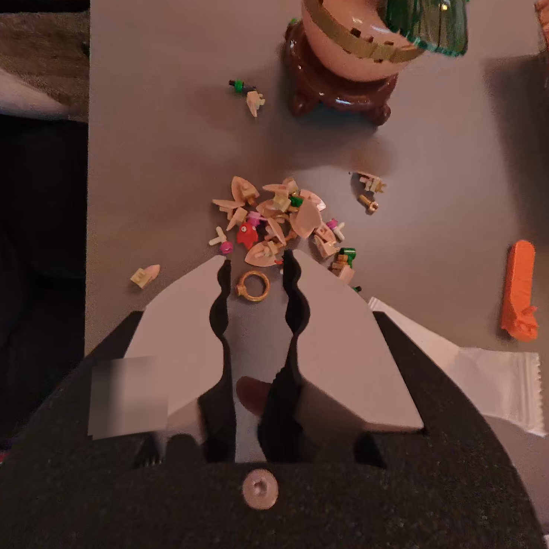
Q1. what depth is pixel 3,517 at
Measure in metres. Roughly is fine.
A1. 0.05 metres

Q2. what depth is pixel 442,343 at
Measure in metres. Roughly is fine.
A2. 0.17 metres

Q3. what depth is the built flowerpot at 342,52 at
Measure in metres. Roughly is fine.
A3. 0.17 metres

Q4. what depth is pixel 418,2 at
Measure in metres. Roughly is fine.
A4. 0.11 metres

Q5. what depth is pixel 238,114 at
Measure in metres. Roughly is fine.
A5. 0.21 metres

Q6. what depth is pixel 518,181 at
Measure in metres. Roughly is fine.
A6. 0.25 metres

